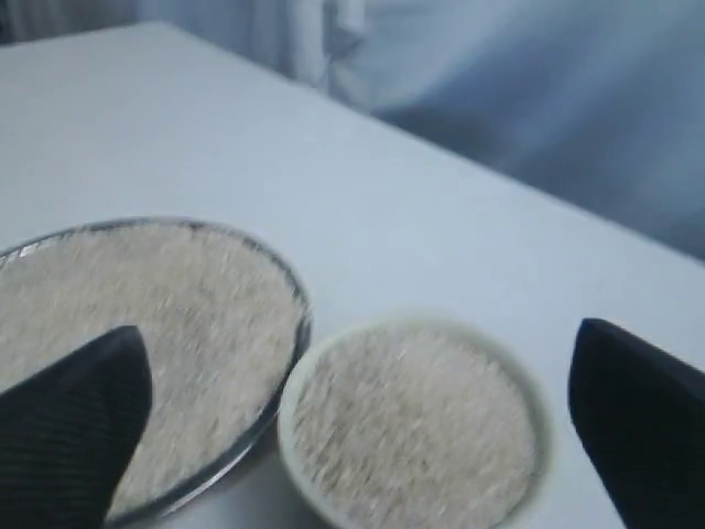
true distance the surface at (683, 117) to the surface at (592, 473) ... 17.6 in
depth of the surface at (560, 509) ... 10.8 in
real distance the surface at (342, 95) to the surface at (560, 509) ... 27.1 in
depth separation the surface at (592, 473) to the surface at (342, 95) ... 21.9 in
